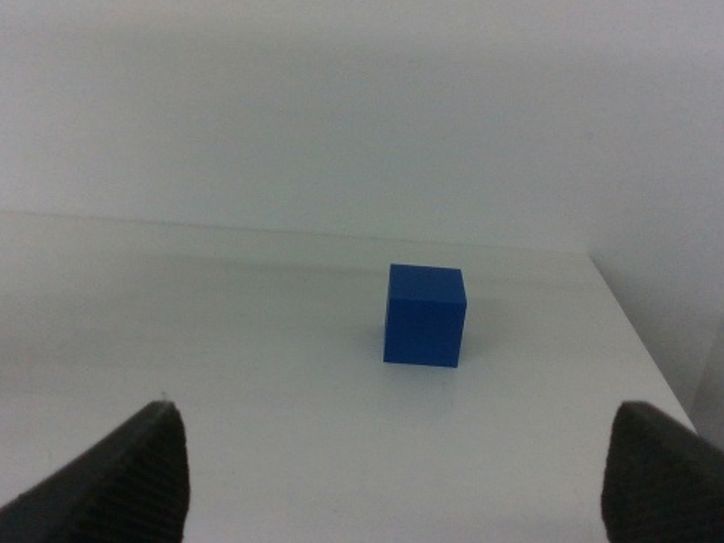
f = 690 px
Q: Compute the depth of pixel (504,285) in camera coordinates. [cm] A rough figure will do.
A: The depth is 59 cm.
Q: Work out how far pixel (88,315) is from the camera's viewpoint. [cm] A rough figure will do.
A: The camera is 49 cm from pixel (88,315).
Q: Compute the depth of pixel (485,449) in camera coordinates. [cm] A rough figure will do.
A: Its depth is about 40 cm.
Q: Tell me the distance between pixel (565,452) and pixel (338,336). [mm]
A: Roughly 173 mm in a straight line.
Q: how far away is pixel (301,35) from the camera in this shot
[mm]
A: Roughly 577 mm.
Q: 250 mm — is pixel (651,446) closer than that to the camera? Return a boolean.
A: true
